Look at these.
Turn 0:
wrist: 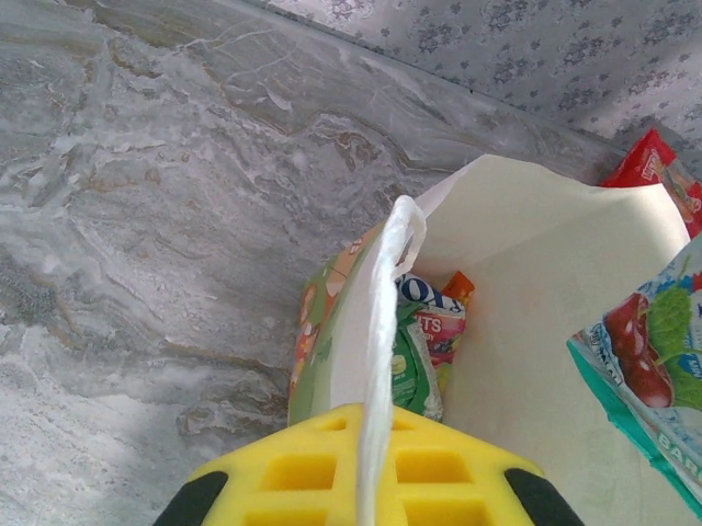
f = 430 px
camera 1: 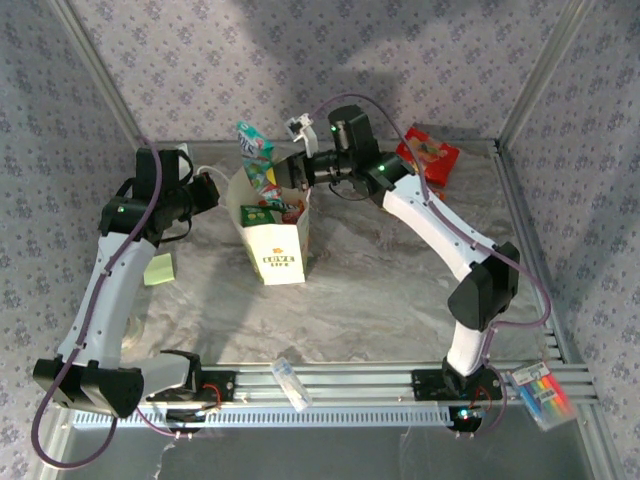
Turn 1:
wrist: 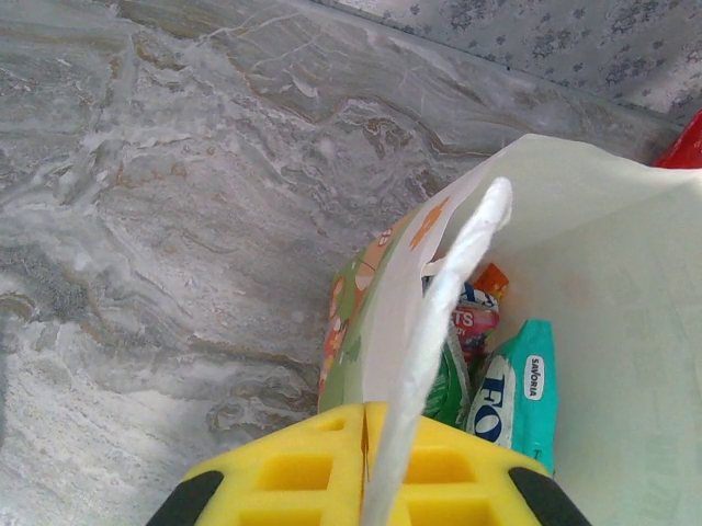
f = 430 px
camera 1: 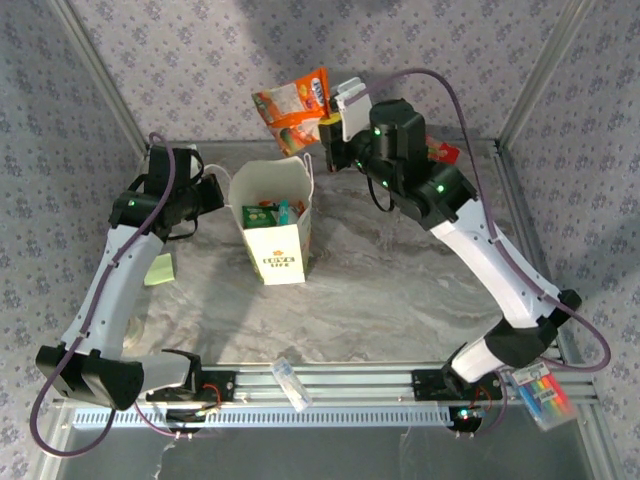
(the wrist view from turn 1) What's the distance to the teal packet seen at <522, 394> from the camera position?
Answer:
23.2 centimetres
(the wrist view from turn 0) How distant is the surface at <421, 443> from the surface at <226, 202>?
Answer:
36.8 centimetres
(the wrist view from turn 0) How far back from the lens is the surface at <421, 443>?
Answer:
7.1 centimetres
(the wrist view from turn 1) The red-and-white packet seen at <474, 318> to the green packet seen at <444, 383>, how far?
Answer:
8.8 centimetres
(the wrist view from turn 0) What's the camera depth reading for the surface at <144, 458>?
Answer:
32.1 centimetres
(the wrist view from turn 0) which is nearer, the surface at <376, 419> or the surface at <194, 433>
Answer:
the surface at <376, 419>
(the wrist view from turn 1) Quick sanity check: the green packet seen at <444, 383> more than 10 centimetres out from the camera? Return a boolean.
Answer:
true
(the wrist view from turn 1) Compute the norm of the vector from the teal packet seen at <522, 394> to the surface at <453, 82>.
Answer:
39.5 centimetres
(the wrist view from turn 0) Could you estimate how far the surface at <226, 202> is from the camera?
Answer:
40.2 centimetres
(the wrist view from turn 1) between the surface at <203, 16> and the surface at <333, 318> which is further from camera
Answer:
the surface at <203, 16>
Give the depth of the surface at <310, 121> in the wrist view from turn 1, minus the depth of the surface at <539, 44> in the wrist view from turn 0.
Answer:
-9.0 centimetres
